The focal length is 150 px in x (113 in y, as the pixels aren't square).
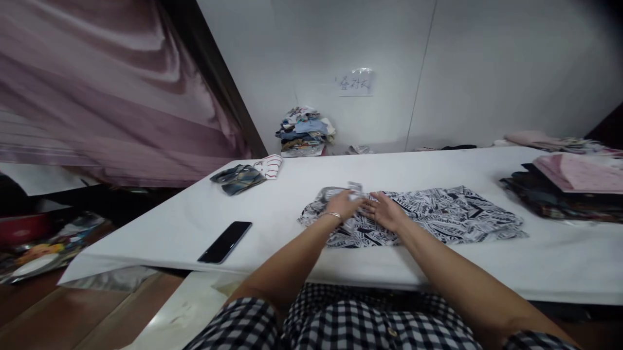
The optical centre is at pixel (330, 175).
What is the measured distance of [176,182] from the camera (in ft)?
4.023

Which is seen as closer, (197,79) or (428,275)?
(428,275)

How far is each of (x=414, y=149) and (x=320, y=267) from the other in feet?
5.483

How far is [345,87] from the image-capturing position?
4.100 feet

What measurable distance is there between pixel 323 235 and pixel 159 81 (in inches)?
68.45

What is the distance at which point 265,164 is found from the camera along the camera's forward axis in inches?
36.04

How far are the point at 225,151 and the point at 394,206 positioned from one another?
1.698 m

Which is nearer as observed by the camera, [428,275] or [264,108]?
[428,275]

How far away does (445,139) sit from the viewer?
5.066 feet

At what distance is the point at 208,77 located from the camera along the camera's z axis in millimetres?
1485

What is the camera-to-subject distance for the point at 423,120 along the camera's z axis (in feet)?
4.642

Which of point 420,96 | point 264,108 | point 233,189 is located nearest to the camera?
point 233,189

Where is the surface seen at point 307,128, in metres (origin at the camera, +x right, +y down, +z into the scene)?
(-0.188, -0.520, 1.256)

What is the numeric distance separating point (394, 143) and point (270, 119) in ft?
4.269

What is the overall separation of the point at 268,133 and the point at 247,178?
107.4 centimetres

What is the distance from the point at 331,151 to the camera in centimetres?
170.4

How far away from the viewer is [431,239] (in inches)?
12.27

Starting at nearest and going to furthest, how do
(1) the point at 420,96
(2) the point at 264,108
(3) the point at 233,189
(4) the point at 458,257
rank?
(4) the point at 458,257 → (3) the point at 233,189 → (1) the point at 420,96 → (2) the point at 264,108

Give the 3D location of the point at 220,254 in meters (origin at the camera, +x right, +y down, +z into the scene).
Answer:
(-0.313, 0.299, 0.428)

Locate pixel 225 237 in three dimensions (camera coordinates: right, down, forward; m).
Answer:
(-0.336, 0.263, 0.481)

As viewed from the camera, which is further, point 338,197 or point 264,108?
point 264,108

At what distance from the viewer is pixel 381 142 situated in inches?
60.99

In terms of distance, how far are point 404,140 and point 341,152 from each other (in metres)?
0.661
